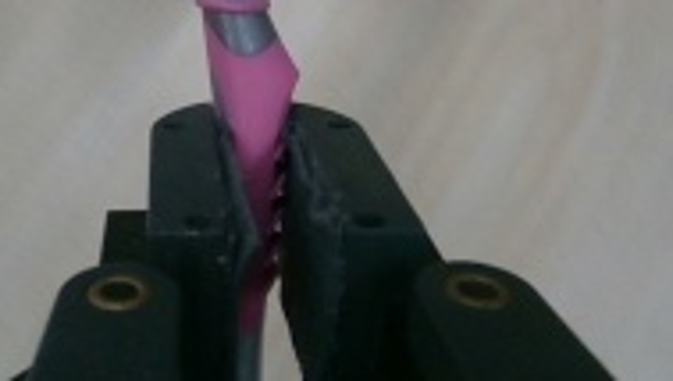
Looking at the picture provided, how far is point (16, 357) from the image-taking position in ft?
0.53

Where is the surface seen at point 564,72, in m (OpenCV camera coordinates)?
(0.051, -0.027, 0.188)

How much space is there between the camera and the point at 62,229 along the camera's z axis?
166 millimetres

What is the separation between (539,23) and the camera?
19.0 centimetres

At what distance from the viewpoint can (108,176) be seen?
17.0cm

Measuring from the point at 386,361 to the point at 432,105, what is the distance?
0.11 metres

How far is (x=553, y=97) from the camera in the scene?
186mm

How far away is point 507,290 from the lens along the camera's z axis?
0.246ft

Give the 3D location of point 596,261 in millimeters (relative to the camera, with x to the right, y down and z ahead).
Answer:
(54, 14, 179)

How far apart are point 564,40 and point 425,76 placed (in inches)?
1.32

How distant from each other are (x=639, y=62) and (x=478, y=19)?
37 millimetres

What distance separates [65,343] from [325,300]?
0.03 m

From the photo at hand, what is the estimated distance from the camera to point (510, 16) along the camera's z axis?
0.19 metres

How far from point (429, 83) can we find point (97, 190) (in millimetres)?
80

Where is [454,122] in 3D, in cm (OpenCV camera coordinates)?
(2.6, -1.6, 18.2)

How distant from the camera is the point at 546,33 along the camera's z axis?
190mm

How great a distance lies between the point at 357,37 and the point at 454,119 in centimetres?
2.9

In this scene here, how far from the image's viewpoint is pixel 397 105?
18.2cm
